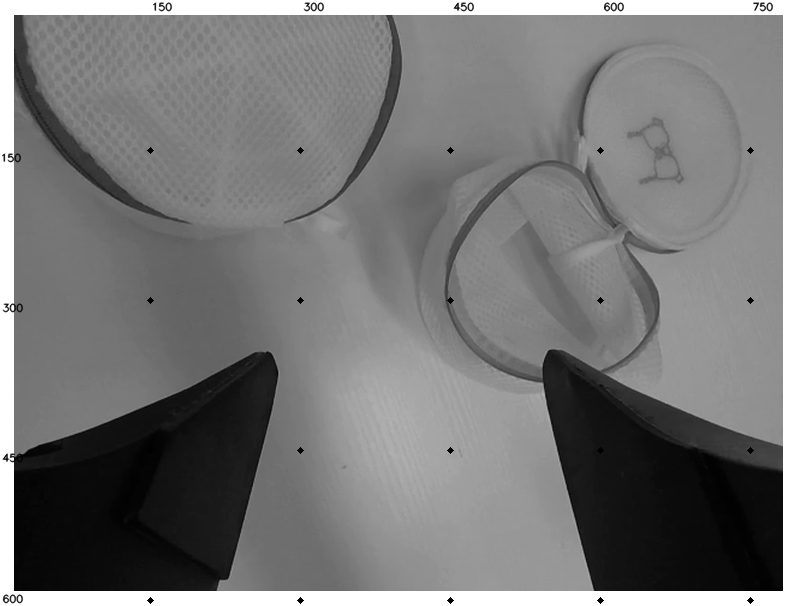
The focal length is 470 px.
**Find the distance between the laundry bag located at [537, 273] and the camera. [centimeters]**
about 32.5cm

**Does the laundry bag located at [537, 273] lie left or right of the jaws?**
right

